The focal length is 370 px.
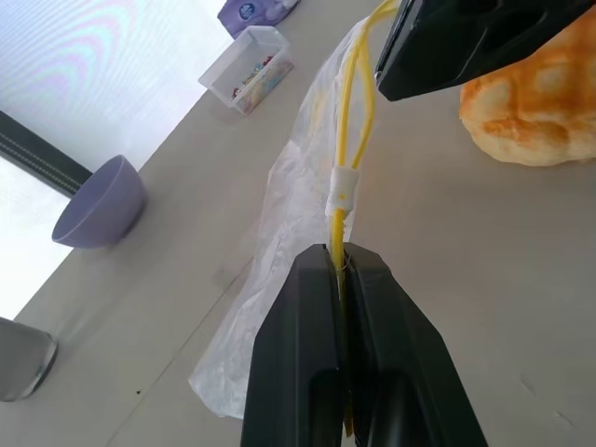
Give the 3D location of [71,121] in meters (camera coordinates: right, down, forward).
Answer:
(-0.480, -0.223, 0.779)

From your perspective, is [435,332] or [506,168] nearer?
[435,332]

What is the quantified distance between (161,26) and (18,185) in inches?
17.76

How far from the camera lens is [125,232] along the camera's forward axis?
0.492m

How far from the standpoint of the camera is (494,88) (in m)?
0.162

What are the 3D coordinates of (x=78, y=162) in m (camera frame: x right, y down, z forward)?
(-0.483, -0.141, 0.812)

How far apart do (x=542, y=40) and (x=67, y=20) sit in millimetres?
892

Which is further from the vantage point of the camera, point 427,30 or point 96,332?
point 96,332

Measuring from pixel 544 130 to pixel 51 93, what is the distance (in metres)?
0.881

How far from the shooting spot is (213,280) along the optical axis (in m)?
0.295

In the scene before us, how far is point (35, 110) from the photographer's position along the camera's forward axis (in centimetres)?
74.5

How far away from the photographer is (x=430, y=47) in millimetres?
91

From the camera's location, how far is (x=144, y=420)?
24.4 cm

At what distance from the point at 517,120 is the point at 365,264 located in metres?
0.124

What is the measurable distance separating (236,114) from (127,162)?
163 millimetres

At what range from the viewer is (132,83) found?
0.808 meters

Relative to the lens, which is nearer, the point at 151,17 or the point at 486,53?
the point at 486,53

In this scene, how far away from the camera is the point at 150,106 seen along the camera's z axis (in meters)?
0.838

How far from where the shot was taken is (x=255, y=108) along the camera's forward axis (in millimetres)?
450

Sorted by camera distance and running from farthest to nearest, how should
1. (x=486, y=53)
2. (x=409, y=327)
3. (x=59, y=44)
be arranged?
(x=59, y=44) → (x=486, y=53) → (x=409, y=327)

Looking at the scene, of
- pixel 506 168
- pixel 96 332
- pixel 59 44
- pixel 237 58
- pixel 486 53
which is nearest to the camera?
pixel 486 53

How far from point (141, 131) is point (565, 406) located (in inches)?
35.48

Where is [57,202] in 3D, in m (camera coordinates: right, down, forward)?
(-0.525, -0.052, 0.803)
